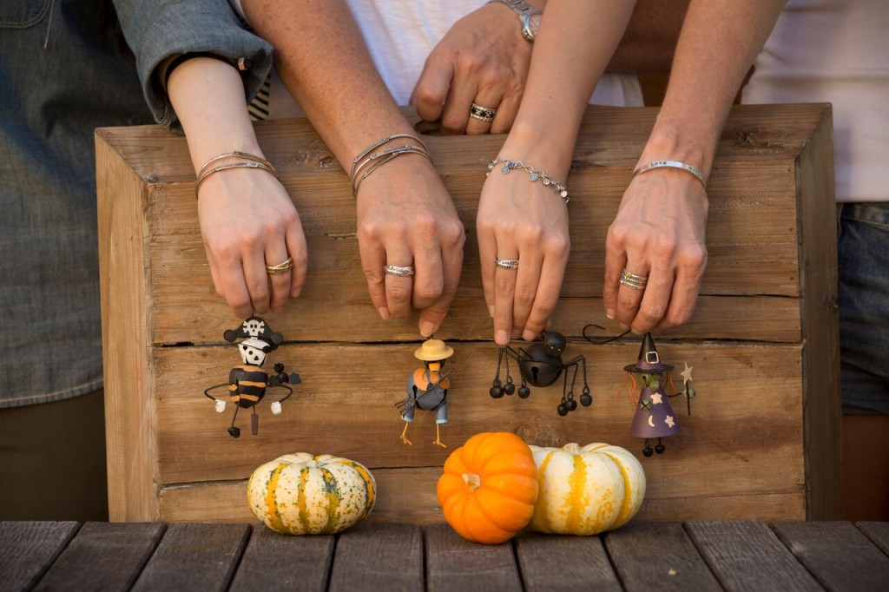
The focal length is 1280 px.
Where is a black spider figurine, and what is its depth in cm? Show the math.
Location: (543, 371)
Edge pixels: (497, 364), (586, 378)
Span in the image = √((586 - 497)² + (378 - 364)²) = 90 px
Real span ≈ 7.4 cm
Distance = focal length · real span / span in the image = 1280 · 7.4 / 90 = 105.2 cm
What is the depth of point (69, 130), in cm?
122.0
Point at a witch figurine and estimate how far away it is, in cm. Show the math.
Location: (652, 398)
Edge pixels: (647, 333), (658, 453)
Span in the image = √((658 - 647)² + (453 - 333)²) = 121 px
Real span ≈ 9.8 cm
Distance = focal length · real span / span in the image = 1280 · 9.8 / 121 = 103.7 cm
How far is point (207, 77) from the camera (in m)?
1.07
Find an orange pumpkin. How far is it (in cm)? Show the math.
Location: (489, 487)
Edge pixels: (474, 541), (504, 432)
Span in the image = √((504 - 474)² + (541 - 432)²) = 113 px
Real span ≈ 8.3 cm
Distance = focal length · real span / span in the image = 1280 · 8.3 / 113 = 94.0 cm
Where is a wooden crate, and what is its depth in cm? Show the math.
Location: (373, 356)
Edge pixels: (107, 339), (832, 324)
Span in the image = √((832 - 107)² + (339 - 324)²) = 725 px
Real span ≈ 61.1 cm
Distance = focal length · real span / span in the image = 1280 · 61.1 / 725 = 107.9 cm
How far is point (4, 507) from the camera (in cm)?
120.7
